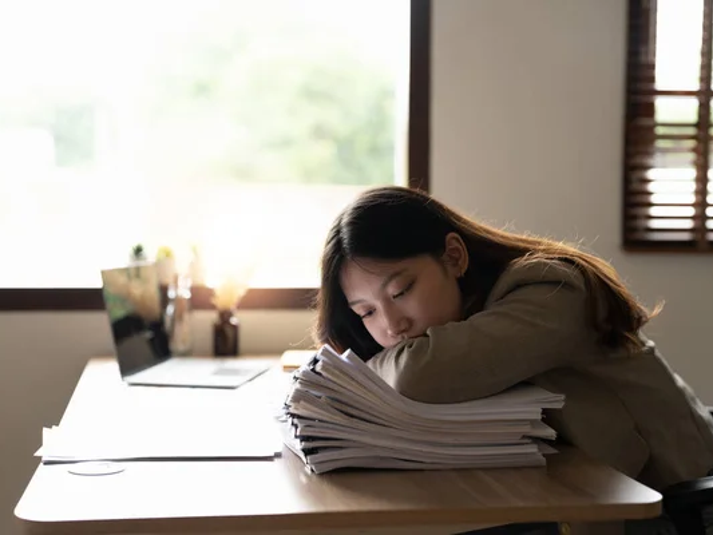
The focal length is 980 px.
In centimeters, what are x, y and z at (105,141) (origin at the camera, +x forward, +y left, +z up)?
(266, 68, 34)

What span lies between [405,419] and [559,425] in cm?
25

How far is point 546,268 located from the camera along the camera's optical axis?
147cm

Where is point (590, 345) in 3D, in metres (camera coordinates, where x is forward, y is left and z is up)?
(1.44, -0.34, -0.12)

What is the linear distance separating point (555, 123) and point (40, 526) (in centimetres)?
185

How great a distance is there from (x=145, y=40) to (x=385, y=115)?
683 mm

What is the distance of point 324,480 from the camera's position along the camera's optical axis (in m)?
1.21

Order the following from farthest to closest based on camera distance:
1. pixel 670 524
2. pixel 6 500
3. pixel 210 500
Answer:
1. pixel 6 500
2. pixel 670 524
3. pixel 210 500

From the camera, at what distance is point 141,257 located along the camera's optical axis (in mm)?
2447

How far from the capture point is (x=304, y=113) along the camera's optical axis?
2706mm

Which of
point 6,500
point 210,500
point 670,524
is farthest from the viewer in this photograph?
point 6,500

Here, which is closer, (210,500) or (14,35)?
(210,500)

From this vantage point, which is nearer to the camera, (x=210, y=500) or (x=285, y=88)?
(x=210, y=500)

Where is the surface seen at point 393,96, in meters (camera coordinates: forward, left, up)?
(2.73, -0.10, 0.48)

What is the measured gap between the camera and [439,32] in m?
2.51

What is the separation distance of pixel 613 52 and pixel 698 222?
499 millimetres

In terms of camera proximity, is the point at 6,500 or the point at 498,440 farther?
the point at 6,500

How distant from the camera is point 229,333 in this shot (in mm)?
2461

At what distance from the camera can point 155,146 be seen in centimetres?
268

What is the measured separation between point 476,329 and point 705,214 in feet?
4.78

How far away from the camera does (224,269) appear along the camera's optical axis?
2.47m

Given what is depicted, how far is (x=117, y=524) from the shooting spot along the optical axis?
1041mm

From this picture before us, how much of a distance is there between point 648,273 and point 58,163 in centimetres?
160
